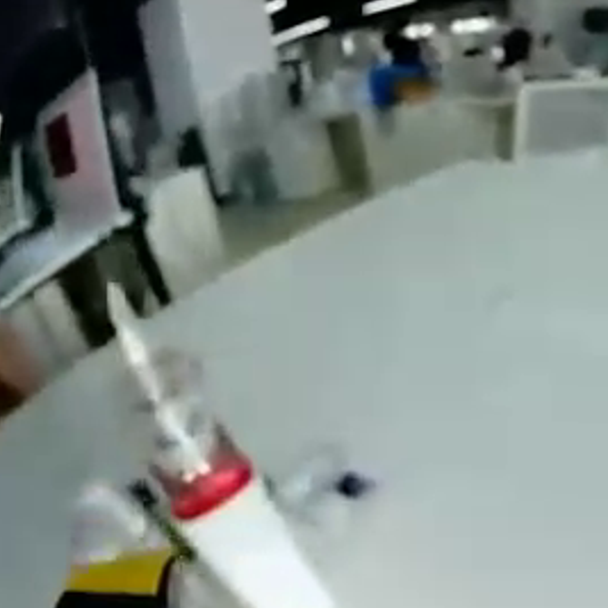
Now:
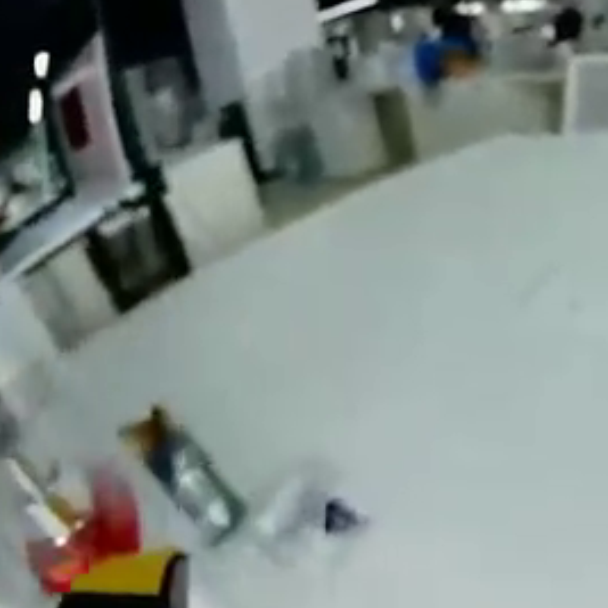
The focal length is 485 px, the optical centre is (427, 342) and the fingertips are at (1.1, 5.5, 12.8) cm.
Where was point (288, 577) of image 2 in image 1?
[301, 557]
